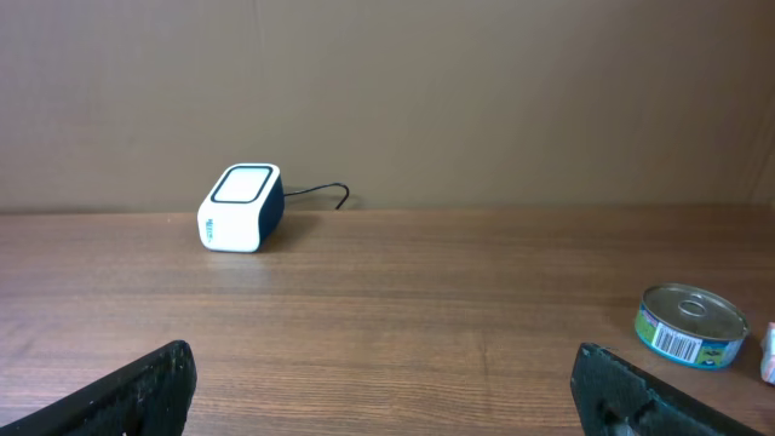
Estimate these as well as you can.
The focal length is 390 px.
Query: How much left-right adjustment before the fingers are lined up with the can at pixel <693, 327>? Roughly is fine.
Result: Just about 26 centimeters to the right.
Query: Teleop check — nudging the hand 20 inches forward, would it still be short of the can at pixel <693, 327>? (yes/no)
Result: No.
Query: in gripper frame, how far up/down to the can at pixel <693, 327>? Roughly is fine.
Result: It's 15 centimeters down.
